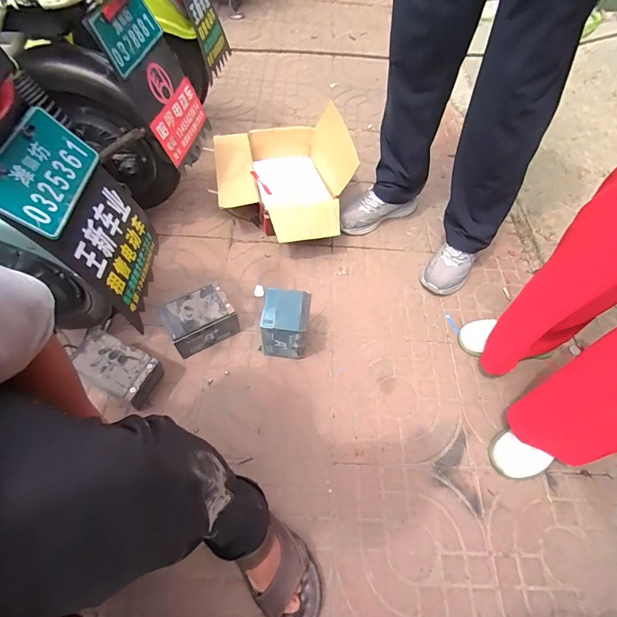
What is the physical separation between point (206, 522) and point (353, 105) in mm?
1612

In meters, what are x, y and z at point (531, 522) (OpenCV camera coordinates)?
(0.448, 0.432, 0.724)

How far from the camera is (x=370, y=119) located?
57.12 inches

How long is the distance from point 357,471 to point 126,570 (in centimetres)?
54.8

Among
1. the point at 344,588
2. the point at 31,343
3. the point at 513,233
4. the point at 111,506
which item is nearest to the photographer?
the point at 111,506

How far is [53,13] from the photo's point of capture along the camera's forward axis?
24.16 inches

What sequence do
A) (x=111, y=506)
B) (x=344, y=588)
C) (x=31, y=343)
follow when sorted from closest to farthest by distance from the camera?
(x=111, y=506)
(x=31, y=343)
(x=344, y=588)

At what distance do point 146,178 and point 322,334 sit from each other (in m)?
0.611

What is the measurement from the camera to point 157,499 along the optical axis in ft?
0.844

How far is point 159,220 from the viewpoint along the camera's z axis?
1.082m

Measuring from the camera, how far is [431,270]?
985mm

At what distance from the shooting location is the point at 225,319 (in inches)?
32.29

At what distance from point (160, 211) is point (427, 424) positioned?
96.5 centimetres

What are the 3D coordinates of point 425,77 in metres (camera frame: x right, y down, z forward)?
(0.253, -0.499, 0.775)

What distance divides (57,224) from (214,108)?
113.4 centimetres

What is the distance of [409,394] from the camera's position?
84.7 centimetres

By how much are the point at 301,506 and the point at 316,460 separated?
0.090m

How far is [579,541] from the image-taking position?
0.711m

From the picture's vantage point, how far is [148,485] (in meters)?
0.245

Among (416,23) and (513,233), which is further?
(513,233)

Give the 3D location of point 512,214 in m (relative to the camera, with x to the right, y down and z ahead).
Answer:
(0.667, -0.307, 1.176)

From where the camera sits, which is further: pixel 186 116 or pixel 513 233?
pixel 513 233

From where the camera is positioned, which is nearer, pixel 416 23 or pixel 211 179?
pixel 416 23
